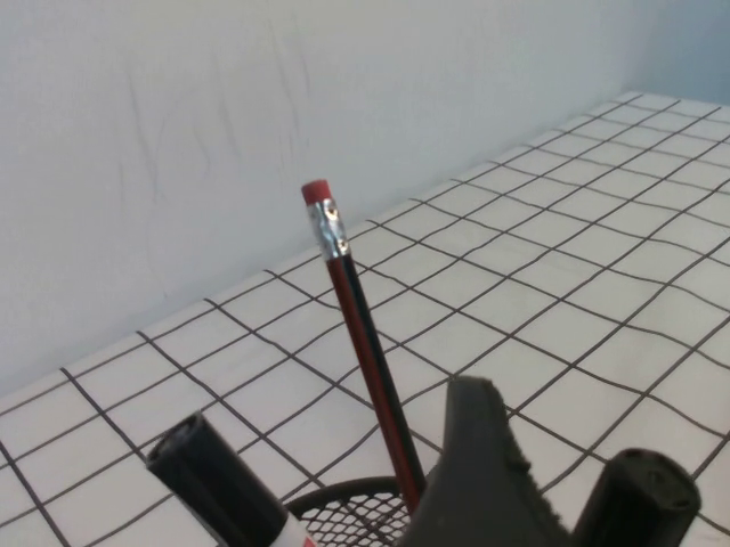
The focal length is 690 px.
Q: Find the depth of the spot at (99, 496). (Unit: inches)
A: 12.0 in or so.
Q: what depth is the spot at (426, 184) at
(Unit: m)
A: It's 0.550 m away.
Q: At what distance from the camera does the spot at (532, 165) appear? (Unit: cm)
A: That's 57.2 cm.
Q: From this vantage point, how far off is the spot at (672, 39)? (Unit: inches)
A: I'd say 28.0 in.
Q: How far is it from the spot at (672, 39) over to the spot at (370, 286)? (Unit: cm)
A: About 48.8 cm.
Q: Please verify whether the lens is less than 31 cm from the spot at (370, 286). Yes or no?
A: No.
